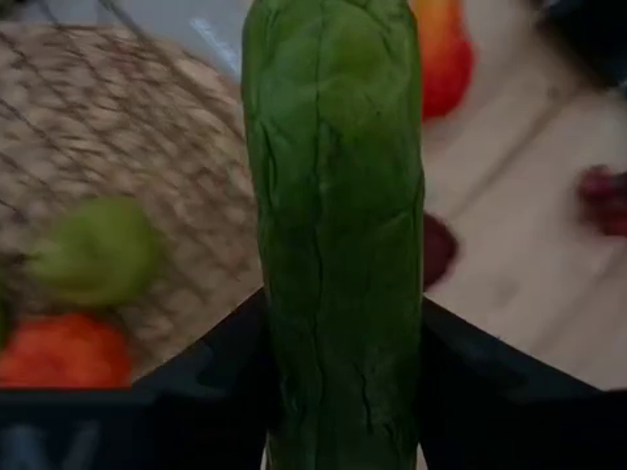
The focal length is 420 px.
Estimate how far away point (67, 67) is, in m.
0.348
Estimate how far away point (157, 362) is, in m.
0.327
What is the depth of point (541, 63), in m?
0.425
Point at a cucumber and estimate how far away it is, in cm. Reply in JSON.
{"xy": [332, 63], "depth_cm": 6.5}
